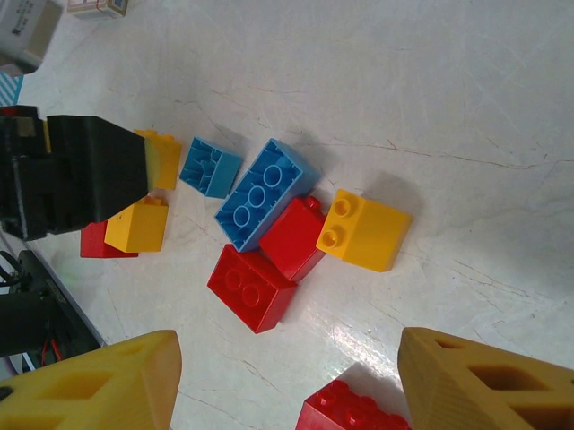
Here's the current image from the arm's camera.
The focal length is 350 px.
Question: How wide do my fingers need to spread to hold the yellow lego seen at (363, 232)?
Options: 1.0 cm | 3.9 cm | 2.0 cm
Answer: 3.9 cm

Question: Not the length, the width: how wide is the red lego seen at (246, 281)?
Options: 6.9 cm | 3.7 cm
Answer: 3.7 cm

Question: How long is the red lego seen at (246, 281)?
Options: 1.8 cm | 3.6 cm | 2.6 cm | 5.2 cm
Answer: 5.2 cm

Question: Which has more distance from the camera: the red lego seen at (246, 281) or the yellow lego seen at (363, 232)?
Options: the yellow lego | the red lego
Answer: the red lego

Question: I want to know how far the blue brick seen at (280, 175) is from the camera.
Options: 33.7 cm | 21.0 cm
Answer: 21.0 cm

